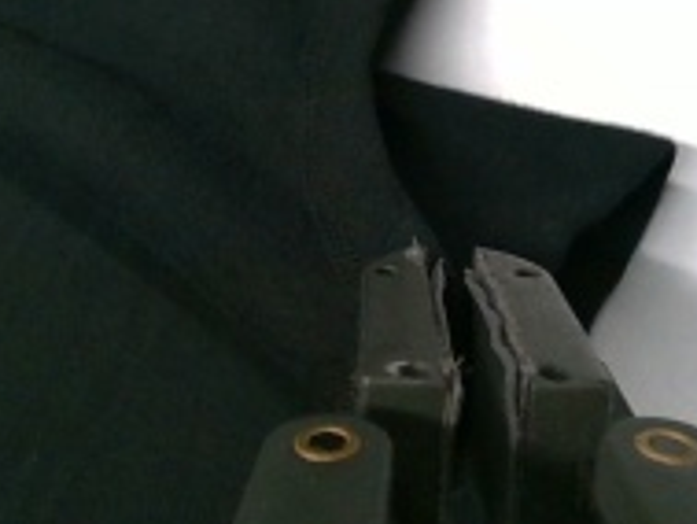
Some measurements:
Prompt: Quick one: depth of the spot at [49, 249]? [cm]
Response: 22.7

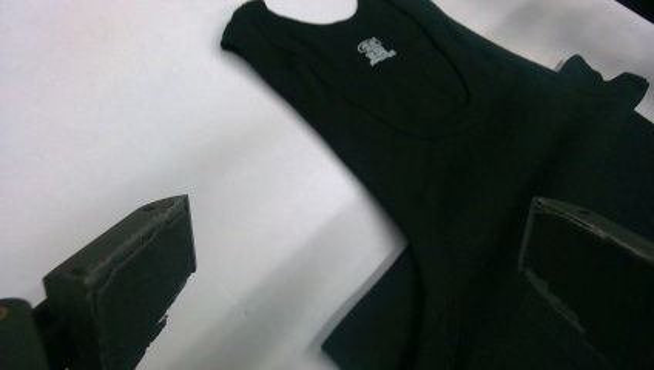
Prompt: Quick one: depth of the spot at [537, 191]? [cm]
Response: 23.0

